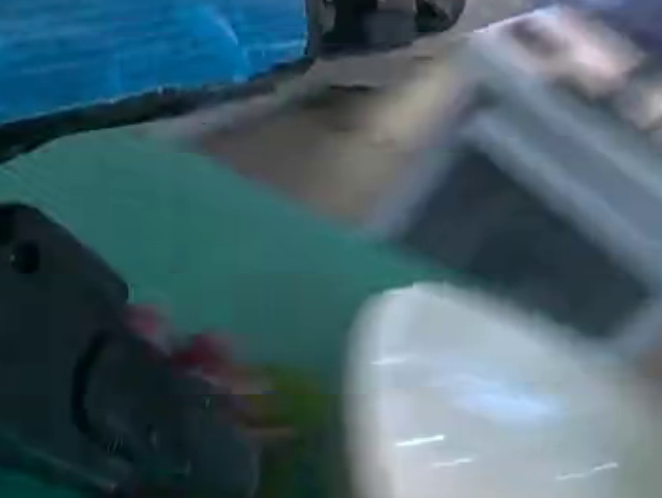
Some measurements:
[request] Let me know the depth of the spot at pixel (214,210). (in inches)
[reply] 16.7 in.
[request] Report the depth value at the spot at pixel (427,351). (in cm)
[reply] 36.8 cm.
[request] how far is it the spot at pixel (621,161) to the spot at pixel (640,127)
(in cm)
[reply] 29.7 cm.
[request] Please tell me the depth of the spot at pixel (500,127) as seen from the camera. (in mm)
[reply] 1292 mm.
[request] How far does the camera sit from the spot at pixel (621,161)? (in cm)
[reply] 121.8 cm.
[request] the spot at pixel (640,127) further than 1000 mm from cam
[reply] Yes.
